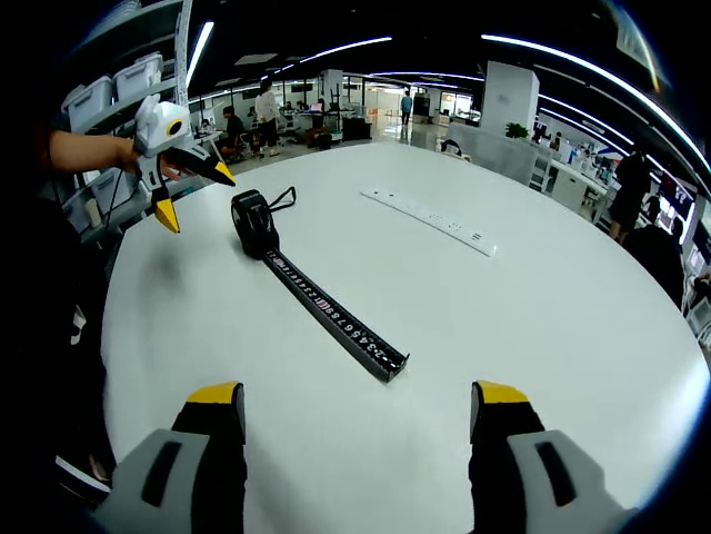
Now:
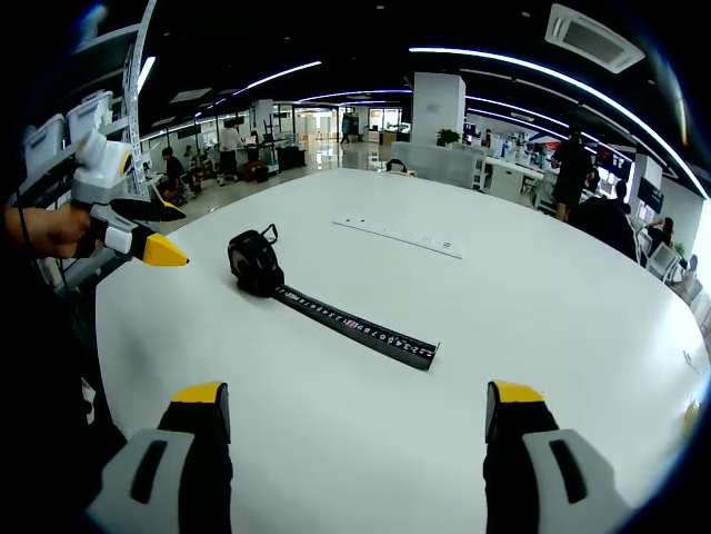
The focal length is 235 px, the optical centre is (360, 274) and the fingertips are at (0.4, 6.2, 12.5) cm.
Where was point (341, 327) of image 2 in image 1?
[311, 306]
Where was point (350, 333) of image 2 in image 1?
[318, 314]
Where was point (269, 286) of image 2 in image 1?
[261, 248]
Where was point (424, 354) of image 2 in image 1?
[388, 362]
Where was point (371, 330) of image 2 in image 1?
[340, 317]
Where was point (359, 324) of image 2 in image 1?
[330, 306]
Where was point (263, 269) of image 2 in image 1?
[255, 230]
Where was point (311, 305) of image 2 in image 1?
[293, 275]
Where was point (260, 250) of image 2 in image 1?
[253, 210]
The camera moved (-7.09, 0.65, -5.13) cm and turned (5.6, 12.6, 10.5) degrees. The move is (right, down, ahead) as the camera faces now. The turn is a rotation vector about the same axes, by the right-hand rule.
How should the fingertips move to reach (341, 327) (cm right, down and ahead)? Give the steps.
Match in image 1: (311, 306)
Lens distortion: small
Without the rotation = (311, 306) rotated by (-5.6, -12.6, -10.5) degrees = (262, 347)
Shift in x = 262 − 341 = -79 px
Pixels from centre = 262 − 360 = -98 px
Depth = (focal length × move right − pixels from centre × move ahead) ÷ shift = (235 × (-7.09) − (-98) × (-5.13)) ÷ (-79) = (-1666.15 − 502.74) ÷ (-79) = -2168.89 ÷ (-79) = 27.5 cm
Right of the camera ≈ -2.2 cm
Down from the camera ≈ 6.4 cm
From the fingertips = (right, down, depth) − fingertips = (-2.2, 6.4, 27.5) − (0.4, 6.2, 12.5) = (-2.6, 0.2, 15.0) cm
Would the fingertips close on that exact spot? no
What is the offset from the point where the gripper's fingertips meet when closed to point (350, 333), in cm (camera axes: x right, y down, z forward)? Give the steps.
Match in image 1: (318, 314)
Lens distortion: small
Without the rotation = (318, 314) rotated by (-5.6, -12.6, -10.5) degrees = (271, 354)
Shift in x = 271 − 350 = -79 px
Pixels from centre = 271 − 360 = -89 px
Depth = (focal length × move right − pixels from centre × move ahead) ÷ shift = (235 × (-7.09) − (-89) × (-5.13)) ÷ (-79) = (-1666.15 − 456.57) ÷ (-79) = -2122.72 ÷ (-79) = 26.9 cm
Right of the camera = (x − centre x) × depth ÷ focal length = (350 − 360) × 26.9 ÷ 235 = -1.1 cm
Down from the camera = (y − centre y) × depth ÷ focal length = (333 − 274) × 26.9 ÷ 235 = 6.8 cm
From the fingertips = (right, down, depth) − fingertips = (-1.1, 6.8, 26.9) − (0.4, 6.2, 12.5) = (-1.5, 0.6, 14.4) cm
Would the fingertips close on that exact spot? no
